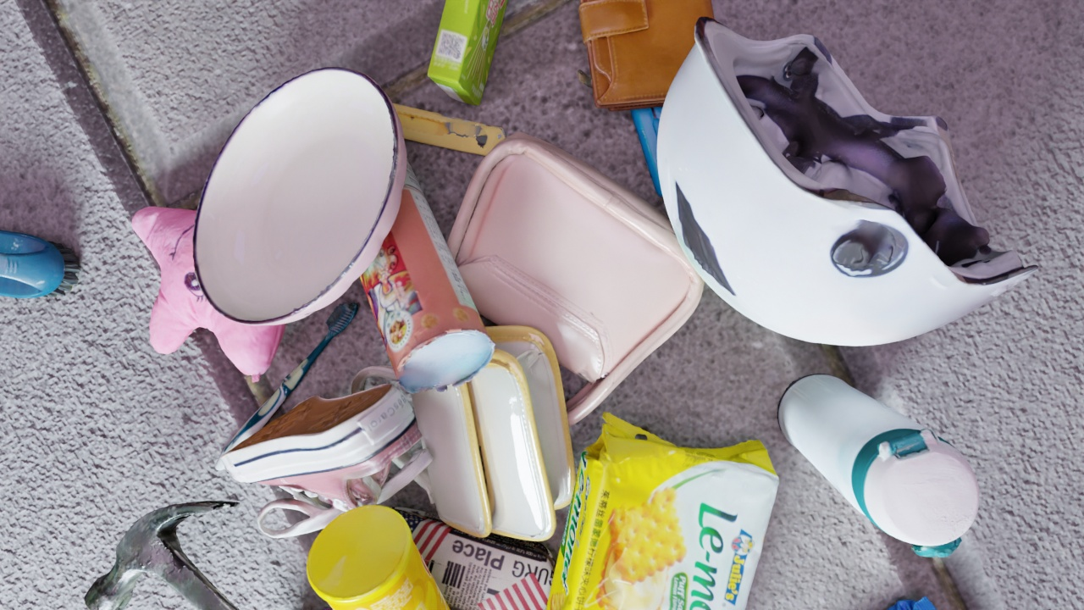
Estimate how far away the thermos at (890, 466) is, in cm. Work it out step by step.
Edge pixels: (782, 393), (972, 524)
Actual size across the view ≈ 15.5 cm
Apparent size = √((972 − 782)² + (524 − 393)²) = 231 px
Focal length ≈ 780 px
Depth = focal length × actual size / apparent size = 780 × 15.5 / 231 = 52.3 cm
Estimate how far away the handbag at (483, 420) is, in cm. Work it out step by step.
Edge pixels: (490, 326), (490, 534)
Actual size across the view ≈ 16.4 cm
Apparent size = 534 − 326 = 208 px
Depth = focal length × actual size / apparent size = 780 × 16.4 / 208 = 61.5 cm
